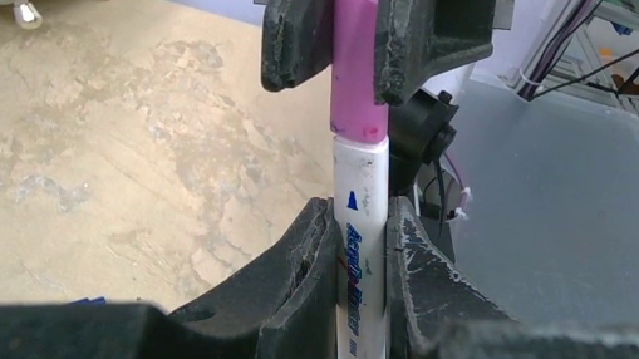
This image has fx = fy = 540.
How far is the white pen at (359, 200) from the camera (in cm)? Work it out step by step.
Actual size ≈ 1.2 cm
Edges: (333, 200), (388, 200)
Apparent size = 388 - 333 = 55 px
Distance from the camera = focal length · actual size / apparent size = 540 · 1.2 / 55 = 11.8 cm
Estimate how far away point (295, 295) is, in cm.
8.0
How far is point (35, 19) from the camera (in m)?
0.580
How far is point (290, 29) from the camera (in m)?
0.086
